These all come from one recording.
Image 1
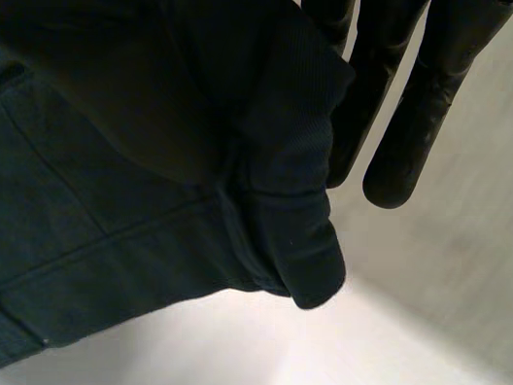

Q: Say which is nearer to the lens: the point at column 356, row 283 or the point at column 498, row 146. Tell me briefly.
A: The point at column 498, row 146, it seems.
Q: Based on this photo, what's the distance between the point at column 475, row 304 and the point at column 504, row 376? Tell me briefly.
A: 12.9 cm or so.
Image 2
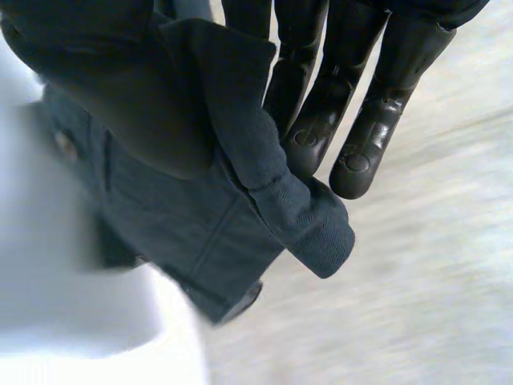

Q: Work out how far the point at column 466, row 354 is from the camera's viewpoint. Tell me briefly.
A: Maybe 52.2 cm.
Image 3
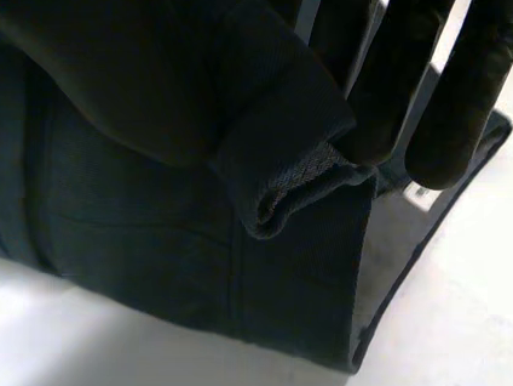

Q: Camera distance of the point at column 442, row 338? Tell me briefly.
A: Roughly 20.3 cm from the viewpoint.
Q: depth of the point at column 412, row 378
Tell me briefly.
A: Depth: 18.6 cm.
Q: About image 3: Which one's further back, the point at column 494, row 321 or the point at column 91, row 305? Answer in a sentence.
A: The point at column 494, row 321 sits farther back.
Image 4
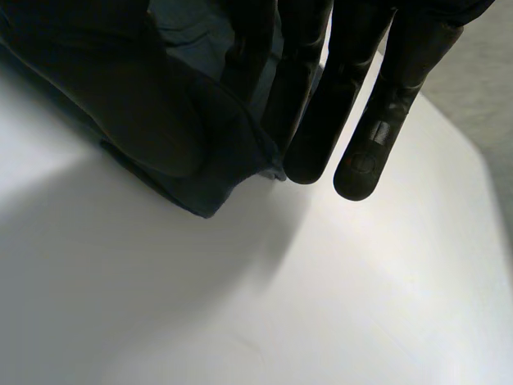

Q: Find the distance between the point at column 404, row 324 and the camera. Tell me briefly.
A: Roughly 23.1 cm from the viewpoint.
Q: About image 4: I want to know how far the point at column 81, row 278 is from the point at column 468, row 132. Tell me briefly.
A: Just about 73.2 cm.
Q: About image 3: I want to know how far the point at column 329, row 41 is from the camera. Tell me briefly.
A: Close to 13.7 cm.
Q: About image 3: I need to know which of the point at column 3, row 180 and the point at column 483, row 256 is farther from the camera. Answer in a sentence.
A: The point at column 483, row 256 is the more distant one.
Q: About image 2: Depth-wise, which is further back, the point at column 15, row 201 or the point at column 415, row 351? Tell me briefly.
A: Farther: the point at column 415, row 351
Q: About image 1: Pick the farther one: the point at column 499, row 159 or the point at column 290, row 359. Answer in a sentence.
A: It's the point at column 499, row 159.
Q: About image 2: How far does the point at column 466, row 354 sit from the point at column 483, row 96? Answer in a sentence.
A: They're about 47.6 cm apart.
